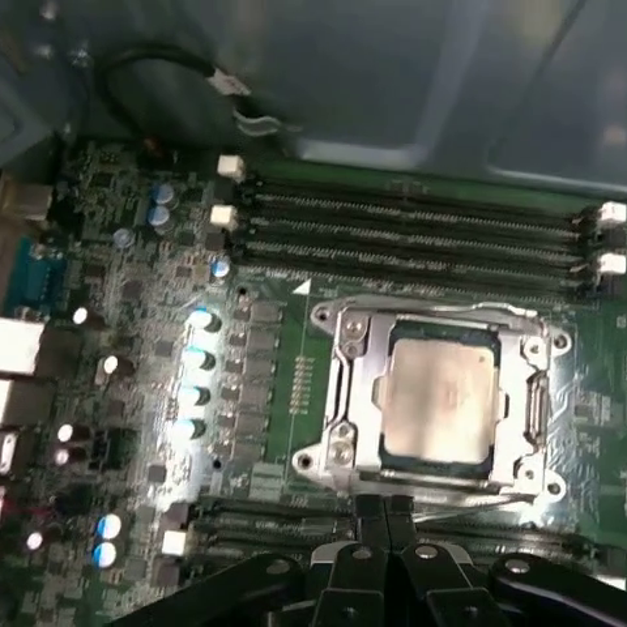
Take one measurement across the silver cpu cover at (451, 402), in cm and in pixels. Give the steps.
Real span ≈ 8.3 cm
Opposite edges: (328, 395), (549, 409)
Span in pixels = √((549 − 328)² + (409 − 395)²) = 221 px
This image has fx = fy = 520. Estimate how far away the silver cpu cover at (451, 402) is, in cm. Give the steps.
Depth = focal length × real span ÷ span in pixels = 520 × 8.3 ÷ 221 = 19.5 cm
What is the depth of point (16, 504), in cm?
17.7
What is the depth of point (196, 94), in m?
0.178
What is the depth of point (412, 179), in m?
0.212
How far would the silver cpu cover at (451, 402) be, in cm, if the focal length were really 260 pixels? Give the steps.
Depth = focal length × real span ÷ span in pixels = 260 × 8.3 ÷ 221 = 9.8 cm
